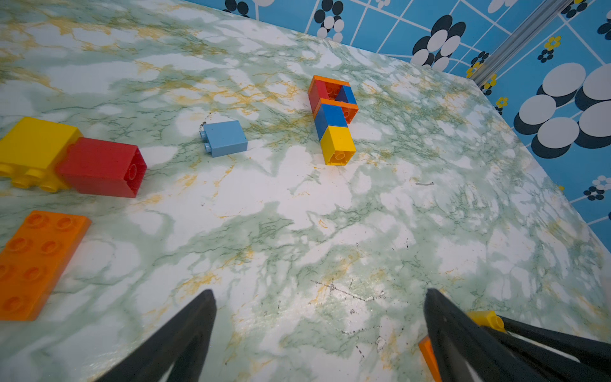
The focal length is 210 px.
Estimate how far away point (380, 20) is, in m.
0.520
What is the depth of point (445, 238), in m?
0.308
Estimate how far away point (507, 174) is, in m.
0.476
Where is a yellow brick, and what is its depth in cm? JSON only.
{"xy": [338, 147], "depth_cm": 27.4}
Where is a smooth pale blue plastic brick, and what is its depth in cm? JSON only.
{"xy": [223, 137], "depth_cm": 23.8}
